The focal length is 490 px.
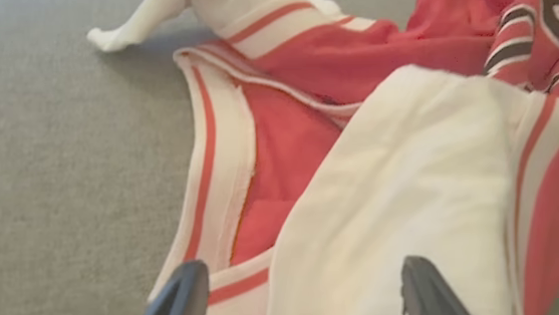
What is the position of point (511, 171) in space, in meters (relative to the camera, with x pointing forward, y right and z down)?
(0.138, 0.067, 0.004)

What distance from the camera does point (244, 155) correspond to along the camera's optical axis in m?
0.184

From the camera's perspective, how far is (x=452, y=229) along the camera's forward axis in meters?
0.122

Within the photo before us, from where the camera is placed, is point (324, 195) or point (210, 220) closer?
point (324, 195)

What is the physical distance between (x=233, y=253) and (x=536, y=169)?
0.099 metres

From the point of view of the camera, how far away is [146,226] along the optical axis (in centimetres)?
16.5

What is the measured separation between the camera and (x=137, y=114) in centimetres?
21.0

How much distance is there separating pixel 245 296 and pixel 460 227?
0.198 feet

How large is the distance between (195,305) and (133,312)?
0.061 meters

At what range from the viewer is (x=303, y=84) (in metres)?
0.216

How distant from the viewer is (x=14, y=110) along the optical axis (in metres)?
0.206

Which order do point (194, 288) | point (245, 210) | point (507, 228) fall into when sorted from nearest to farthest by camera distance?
point (194, 288) < point (507, 228) < point (245, 210)

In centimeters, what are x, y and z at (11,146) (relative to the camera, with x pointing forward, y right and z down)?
(18.9, -10.0, -0.4)

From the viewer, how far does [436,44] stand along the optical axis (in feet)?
0.683

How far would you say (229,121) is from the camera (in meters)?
0.198

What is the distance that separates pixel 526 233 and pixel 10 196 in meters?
0.169

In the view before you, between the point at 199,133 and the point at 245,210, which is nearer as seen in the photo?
the point at 245,210

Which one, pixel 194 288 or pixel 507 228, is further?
pixel 507 228

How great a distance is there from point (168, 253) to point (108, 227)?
0.90 inches

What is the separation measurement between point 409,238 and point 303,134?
83 mm

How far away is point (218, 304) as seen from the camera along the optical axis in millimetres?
133

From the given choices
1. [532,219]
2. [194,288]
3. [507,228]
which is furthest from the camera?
[532,219]

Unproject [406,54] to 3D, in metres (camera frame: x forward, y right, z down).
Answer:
(0.204, 0.052, -0.041)
